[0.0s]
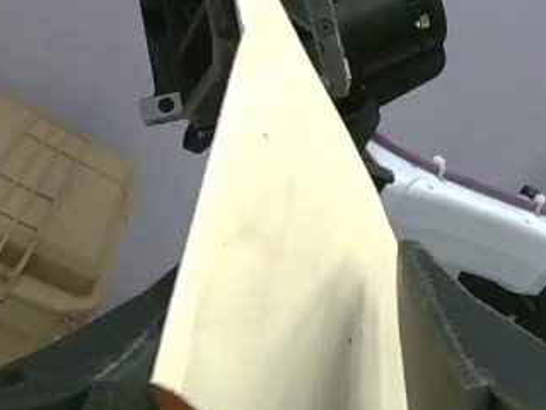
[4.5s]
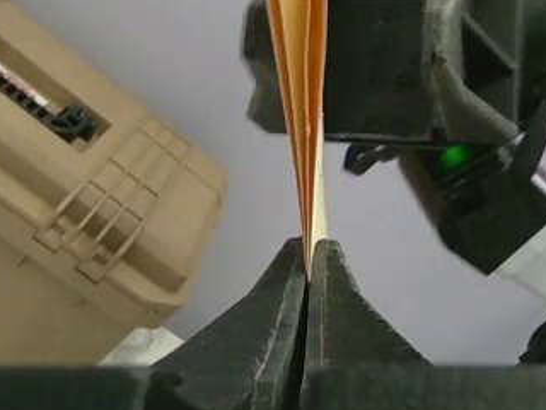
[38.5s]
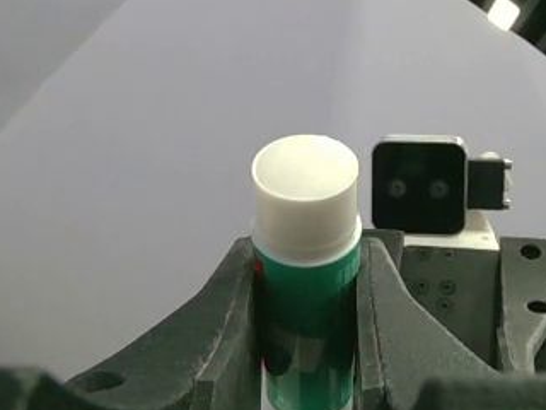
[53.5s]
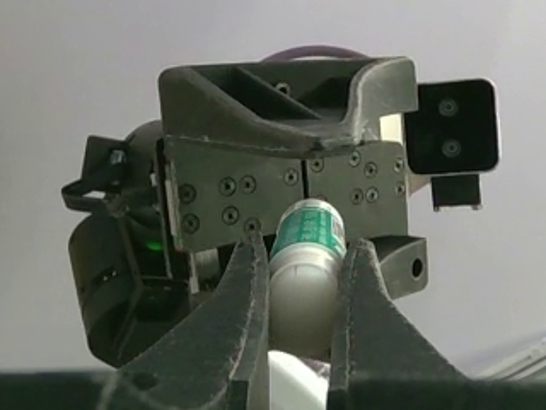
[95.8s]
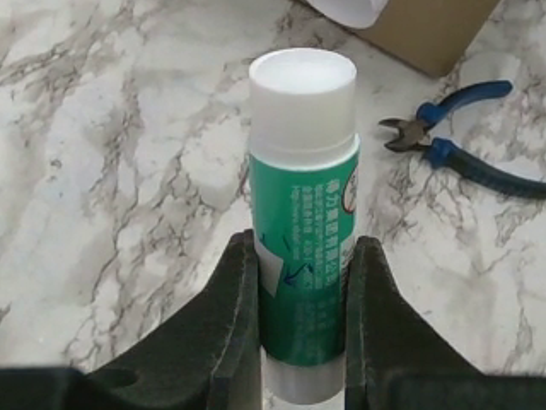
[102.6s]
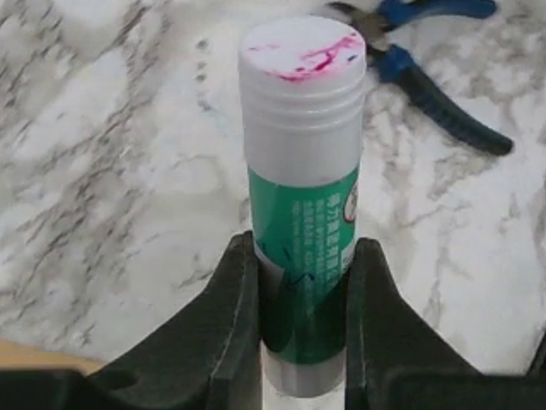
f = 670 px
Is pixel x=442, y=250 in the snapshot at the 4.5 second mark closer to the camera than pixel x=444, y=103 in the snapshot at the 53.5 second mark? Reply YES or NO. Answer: NO
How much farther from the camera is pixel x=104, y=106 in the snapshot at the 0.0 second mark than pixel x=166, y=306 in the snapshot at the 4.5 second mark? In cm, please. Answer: 19.1cm
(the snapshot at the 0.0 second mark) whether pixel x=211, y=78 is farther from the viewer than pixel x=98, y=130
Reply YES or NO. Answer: NO
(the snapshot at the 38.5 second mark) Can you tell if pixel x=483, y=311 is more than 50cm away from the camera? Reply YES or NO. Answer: NO
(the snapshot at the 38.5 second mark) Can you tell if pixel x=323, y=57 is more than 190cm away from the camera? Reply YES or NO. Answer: NO
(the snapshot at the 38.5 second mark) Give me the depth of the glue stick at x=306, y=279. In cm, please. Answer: 12.0cm
